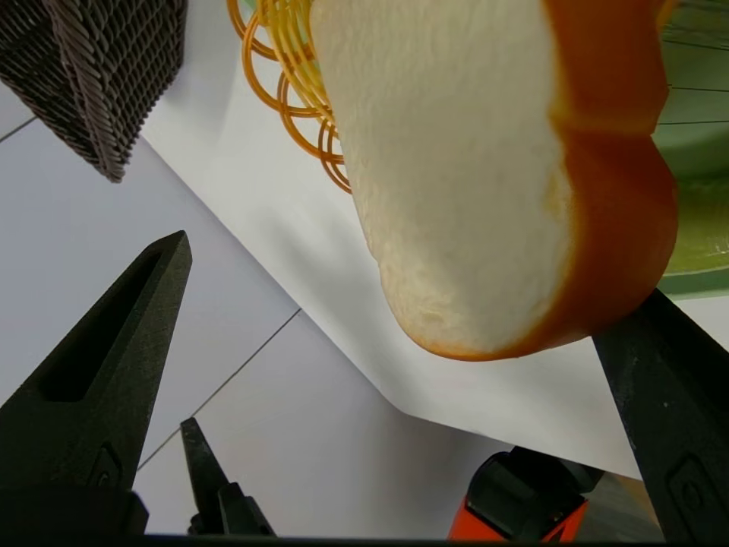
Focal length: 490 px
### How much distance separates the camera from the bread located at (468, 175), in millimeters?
112 millimeters

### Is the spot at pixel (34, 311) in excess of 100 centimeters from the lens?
no

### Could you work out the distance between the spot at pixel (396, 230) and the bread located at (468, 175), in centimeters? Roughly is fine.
4 centimeters

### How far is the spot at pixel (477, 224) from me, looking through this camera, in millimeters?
113 millimeters

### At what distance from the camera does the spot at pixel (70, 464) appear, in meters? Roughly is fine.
0.06 meters

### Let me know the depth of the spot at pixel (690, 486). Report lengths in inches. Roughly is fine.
3 inches

